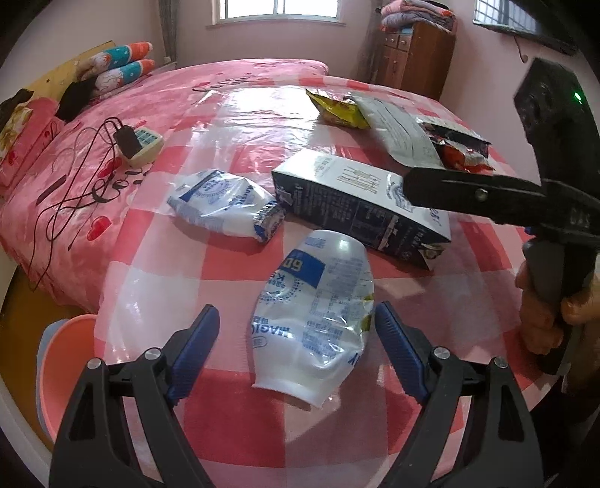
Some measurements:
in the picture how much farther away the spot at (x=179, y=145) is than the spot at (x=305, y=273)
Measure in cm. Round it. about 12 centimetres
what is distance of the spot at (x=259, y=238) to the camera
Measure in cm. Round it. about 14 centimetres
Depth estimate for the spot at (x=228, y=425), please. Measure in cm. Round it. about 9 centimetres
